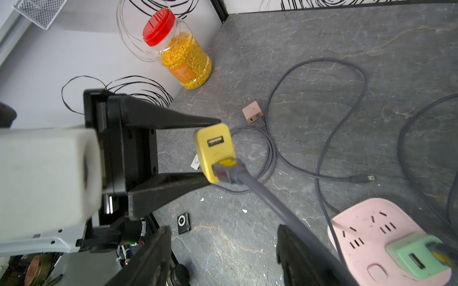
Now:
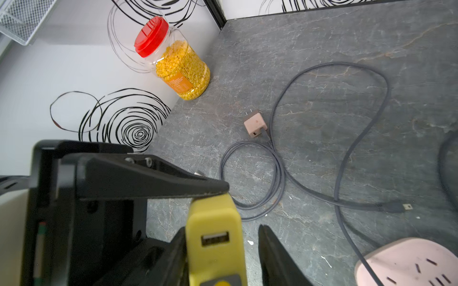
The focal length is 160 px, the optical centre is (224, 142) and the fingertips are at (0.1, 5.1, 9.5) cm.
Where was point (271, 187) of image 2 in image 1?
[264, 165]
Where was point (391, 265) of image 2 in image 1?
[353, 218]
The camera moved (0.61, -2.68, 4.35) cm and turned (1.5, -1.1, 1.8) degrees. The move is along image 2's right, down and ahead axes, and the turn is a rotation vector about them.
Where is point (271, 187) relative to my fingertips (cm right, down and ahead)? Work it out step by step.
Match in image 1: (264, 165)
Lens distortion: small, but non-square pixels can throw off triangulation
Depth ≈ 29.8 cm
Right of the camera ≈ 8.8 cm
Down from the camera ≈ 7.8 cm
Offset = (right, down, depth) − fingertips = (8.8, 7.8, 29.8) − (0.1, 5.1, 9.5) = (8.7, 2.7, 20.3) cm
Between the fingers? no
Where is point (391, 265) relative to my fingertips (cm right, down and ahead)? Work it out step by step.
Match in image 1: (353, 218)
Lens distortion: small
Corrected for the turn = (353, 218) rotated by (-1.5, 1.1, -1.8) degrees = (362, 220)
Disparity in y = 220 − 265 = -45 px
Pixels from centre = 220 − 142 = 78 px
Depth = (focal length × move down − pixels from centre × move ahead) ÷ disparity = (160 × (-2.68) − 78 × 4.35) ÷ (-45) = (-428.8 − 339.3) ÷ (-45) = -768.1 ÷ (-45) = 17.1 cm
Right of the camera ≈ 17.8 cm
Down from the camera ≈ 12.3 cm
Offset = (right, down, depth) − fingertips = (17.8, 12.3, 17.1) − (0.1, 5.1, 9.5) = (17.7, 7.2, 7.6) cm
Between the fingers? no
